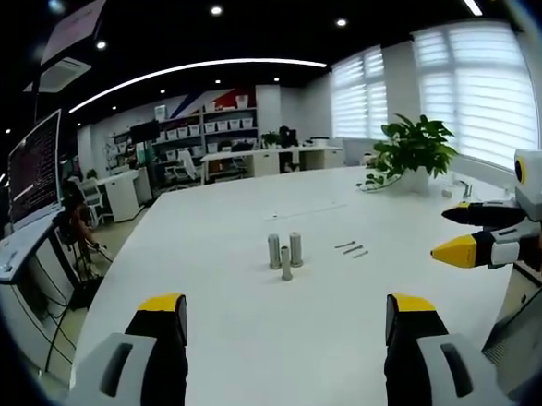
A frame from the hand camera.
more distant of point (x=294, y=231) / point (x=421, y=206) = point (x=421, y=206)
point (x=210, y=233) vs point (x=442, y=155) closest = point (x=210, y=233)
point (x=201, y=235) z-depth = 496 mm
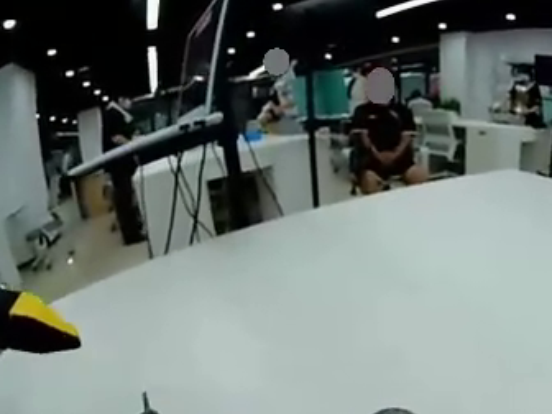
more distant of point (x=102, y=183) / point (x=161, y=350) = point (x=102, y=183)
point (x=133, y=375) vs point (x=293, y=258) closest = point (x=133, y=375)
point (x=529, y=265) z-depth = 292 mm
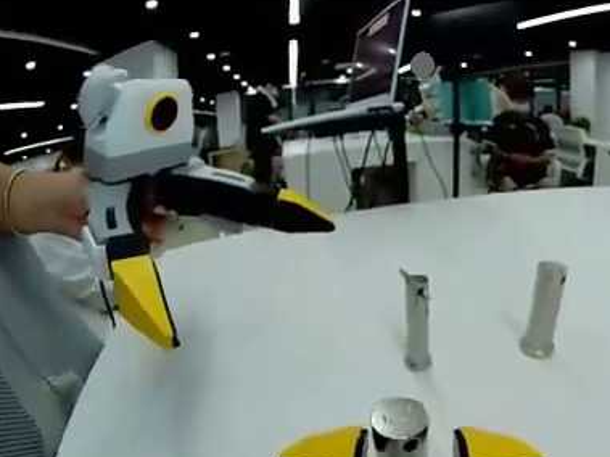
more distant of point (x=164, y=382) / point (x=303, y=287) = point (x=303, y=287)
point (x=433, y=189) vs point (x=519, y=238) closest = point (x=519, y=238)
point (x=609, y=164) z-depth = 2252 mm
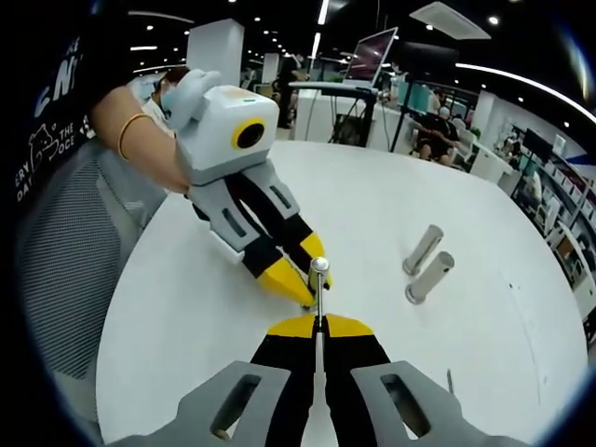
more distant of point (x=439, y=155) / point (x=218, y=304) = point (x=439, y=155)
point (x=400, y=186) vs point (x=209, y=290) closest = point (x=209, y=290)
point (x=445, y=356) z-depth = 132 mm
